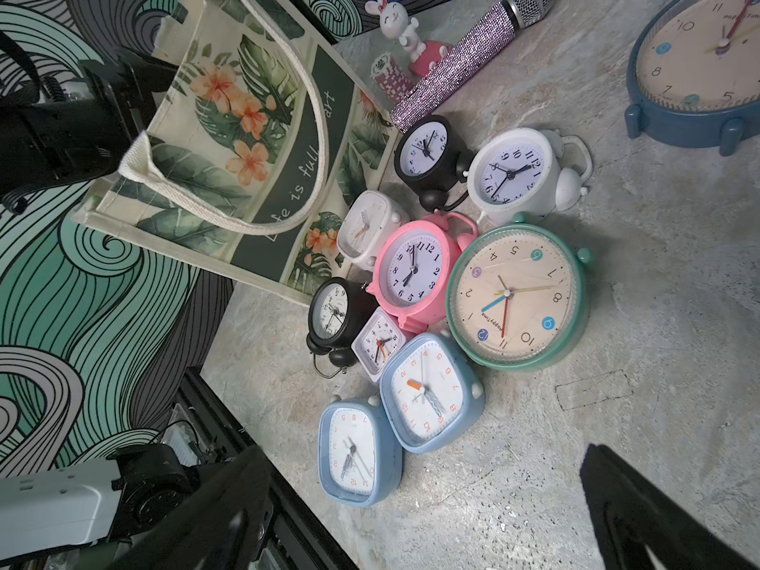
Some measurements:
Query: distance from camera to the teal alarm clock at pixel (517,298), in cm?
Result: Its depth is about 28.8 cm.
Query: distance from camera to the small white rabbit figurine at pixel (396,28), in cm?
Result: Its depth is about 45.2 cm.
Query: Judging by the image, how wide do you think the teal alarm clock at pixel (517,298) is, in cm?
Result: I'd estimate 12.5 cm.
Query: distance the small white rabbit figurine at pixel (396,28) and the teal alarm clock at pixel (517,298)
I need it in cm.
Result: The distance is about 40.2 cm.
